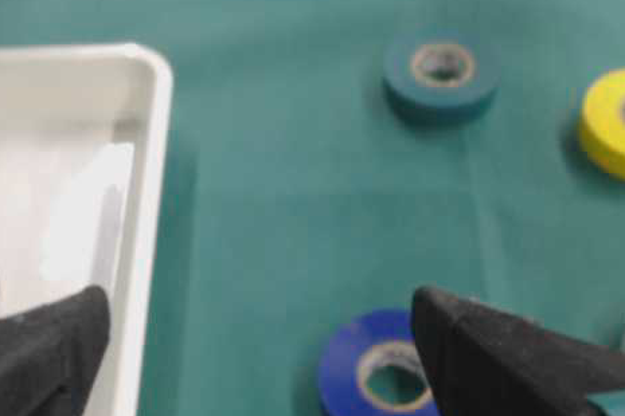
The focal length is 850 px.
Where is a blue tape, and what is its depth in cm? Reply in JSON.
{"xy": [421, 102], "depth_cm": 50.9}
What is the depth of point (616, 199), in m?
0.480
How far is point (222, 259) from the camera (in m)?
0.472
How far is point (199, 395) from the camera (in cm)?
42.5
